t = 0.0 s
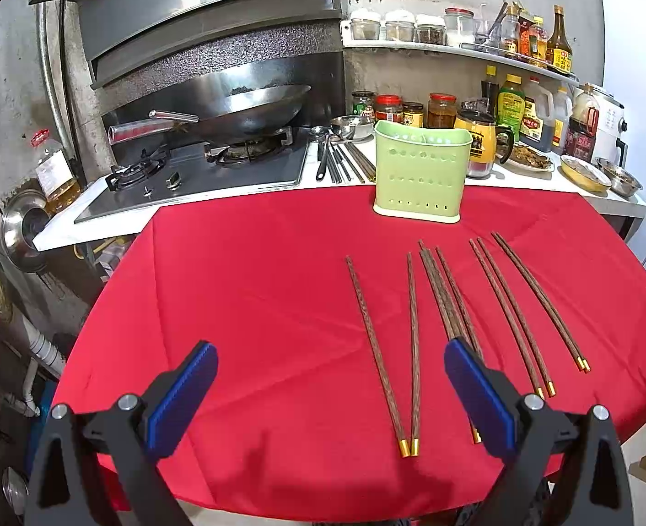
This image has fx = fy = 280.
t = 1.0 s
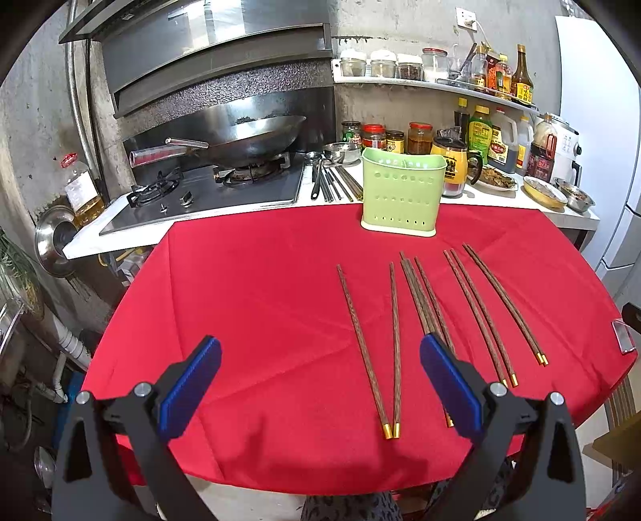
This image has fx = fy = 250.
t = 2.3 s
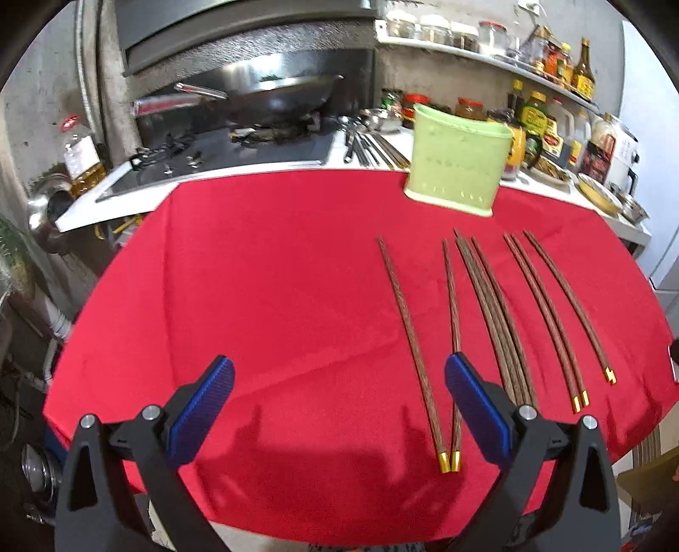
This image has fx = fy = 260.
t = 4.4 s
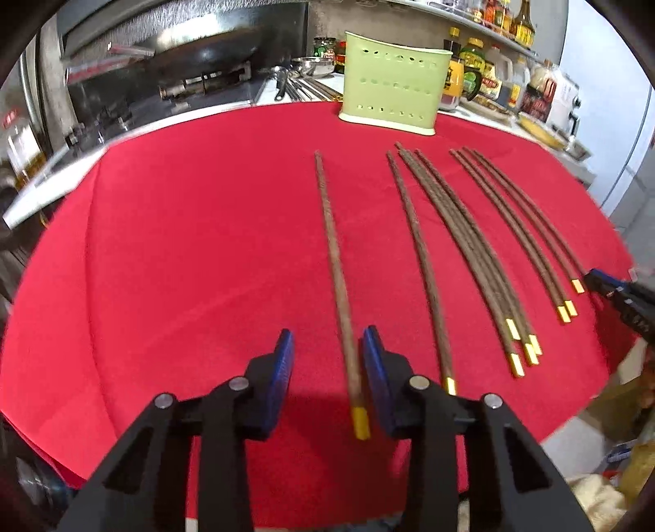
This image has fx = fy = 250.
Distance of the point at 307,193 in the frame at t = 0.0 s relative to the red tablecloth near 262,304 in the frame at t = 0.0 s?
approx. 25.9 cm
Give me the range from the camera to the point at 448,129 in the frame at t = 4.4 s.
approx. 32.9 cm
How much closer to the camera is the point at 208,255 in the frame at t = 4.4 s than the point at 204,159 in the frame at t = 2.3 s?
35.7 cm
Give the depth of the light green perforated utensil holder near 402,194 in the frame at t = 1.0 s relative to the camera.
approx. 38.0 cm
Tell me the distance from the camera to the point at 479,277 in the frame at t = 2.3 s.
approx. 25.3 cm
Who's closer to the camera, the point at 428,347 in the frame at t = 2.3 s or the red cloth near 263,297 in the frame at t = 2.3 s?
the point at 428,347 in the frame at t = 2.3 s
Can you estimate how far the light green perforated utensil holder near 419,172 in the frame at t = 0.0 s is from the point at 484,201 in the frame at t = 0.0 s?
approx. 17.6 cm
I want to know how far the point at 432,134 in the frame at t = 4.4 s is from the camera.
approx. 30.2 cm
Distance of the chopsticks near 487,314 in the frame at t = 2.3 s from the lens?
approx. 22.2 cm
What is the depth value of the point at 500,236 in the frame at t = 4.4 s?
approx. 18.9 cm
